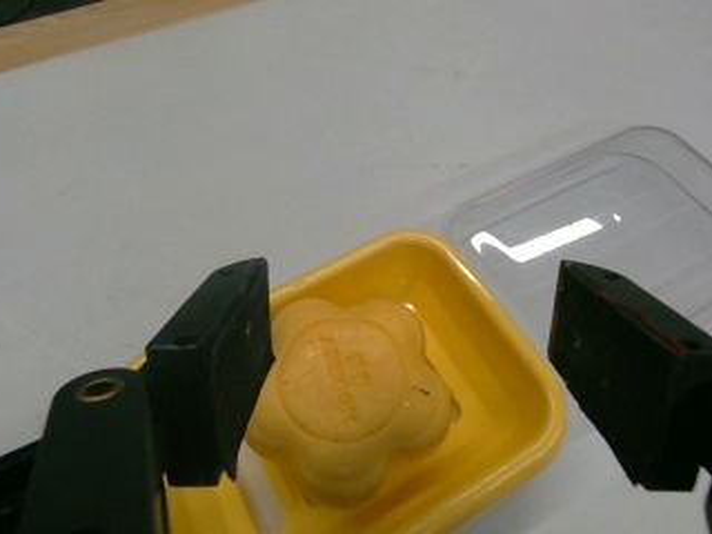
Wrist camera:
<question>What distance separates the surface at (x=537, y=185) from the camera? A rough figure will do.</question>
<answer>23 centimetres</answer>
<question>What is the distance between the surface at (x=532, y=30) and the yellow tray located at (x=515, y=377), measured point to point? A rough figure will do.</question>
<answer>24 centimetres</answer>
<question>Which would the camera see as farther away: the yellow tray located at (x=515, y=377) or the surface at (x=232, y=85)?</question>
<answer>The surface at (x=232, y=85)</answer>
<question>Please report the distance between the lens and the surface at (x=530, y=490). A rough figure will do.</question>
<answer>17 centimetres</answer>
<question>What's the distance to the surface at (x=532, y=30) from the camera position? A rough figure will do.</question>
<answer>30 centimetres</answer>
